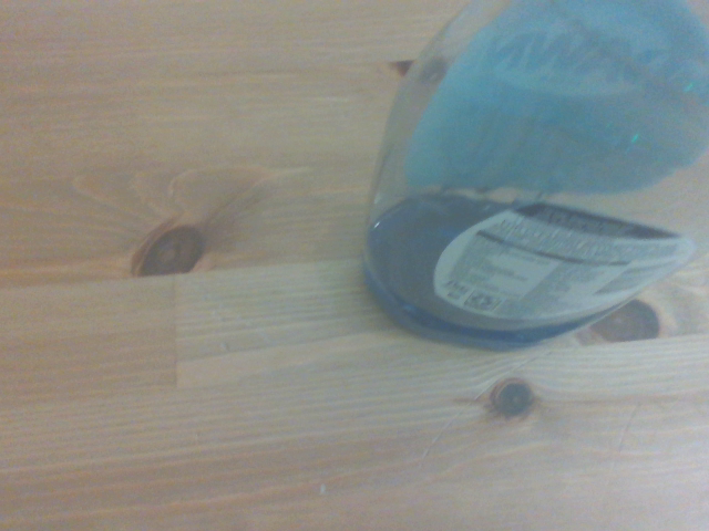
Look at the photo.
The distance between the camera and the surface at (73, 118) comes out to 11.6 inches.
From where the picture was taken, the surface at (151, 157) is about 11.5 inches away.
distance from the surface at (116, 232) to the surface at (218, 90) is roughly 3.1 inches
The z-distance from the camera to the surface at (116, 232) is 11.0 inches.
